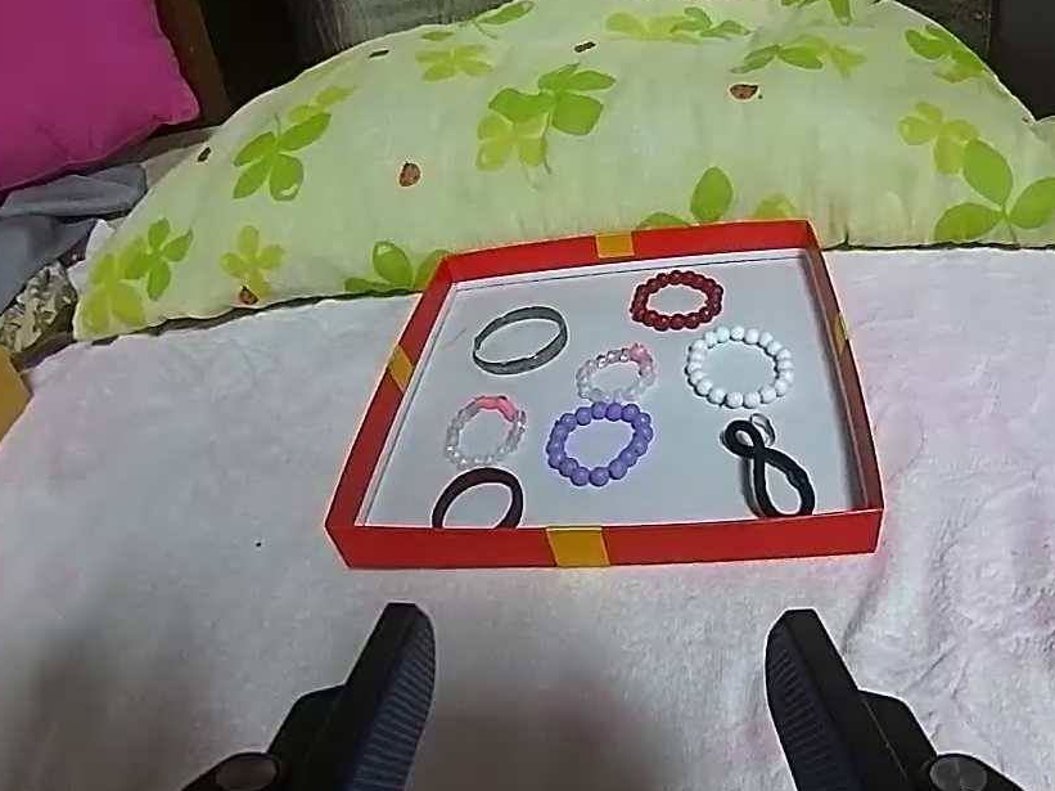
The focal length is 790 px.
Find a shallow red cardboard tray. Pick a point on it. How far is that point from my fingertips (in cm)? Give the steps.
Where the fingertips would meet: pixel (599, 633), depth ≈ 12.9 cm
Shallow red cardboard tray: pixel (825, 531), depth ≈ 33.9 cm
Ahead = object depth - fingertip depth = 33.9 - 12.9 = 21.0 cm
Right of the fingertips ≈ 10.2 cm
Down from the fingertips ≈ 1.5 cm
Total distance = sqrt(ahead^2 + right^2 + down^2) = sqrt(21.0^2 + 10.2^2 + 1.5^2) = 23.4 cm
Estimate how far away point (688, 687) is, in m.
0.312
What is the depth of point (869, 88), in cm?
53.4
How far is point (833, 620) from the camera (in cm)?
32.4
